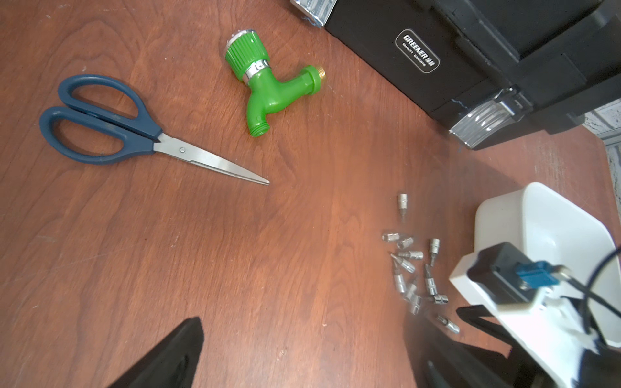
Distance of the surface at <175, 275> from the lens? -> The camera is separated from the surface at <175, 275> by 17.5 cm.
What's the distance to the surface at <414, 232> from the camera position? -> Looking through the camera, the surface at <414, 232> is about 28.0 cm away.
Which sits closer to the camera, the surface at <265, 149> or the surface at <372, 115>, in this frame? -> Between the surface at <265, 149> and the surface at <372, 115>, the one closer to the camera is the surface at <265, 149>.
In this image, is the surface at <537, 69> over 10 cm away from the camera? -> Yes
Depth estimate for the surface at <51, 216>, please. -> The depth of the surface at <51, 216> is 15.4 cm.
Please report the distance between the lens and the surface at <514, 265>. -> The camera sees the surface at <514, 265> at a depth of 17.6 cm.
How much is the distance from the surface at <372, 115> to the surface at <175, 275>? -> The surface at <372, 115> and the surface at <175, 275> sit about 27.6 cm from each other.
